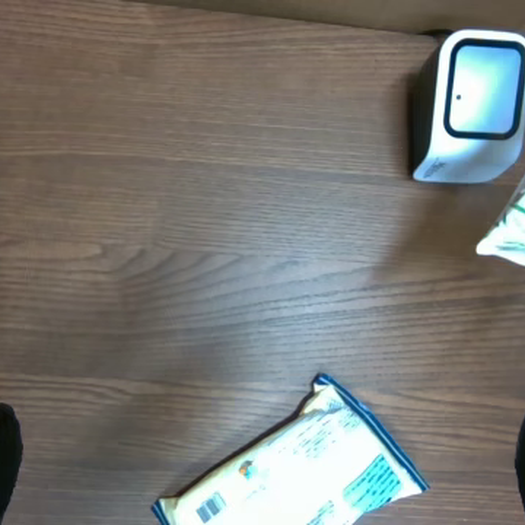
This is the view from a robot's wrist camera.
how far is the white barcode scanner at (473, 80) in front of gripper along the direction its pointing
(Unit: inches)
14.7 inches
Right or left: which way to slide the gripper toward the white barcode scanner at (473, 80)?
right
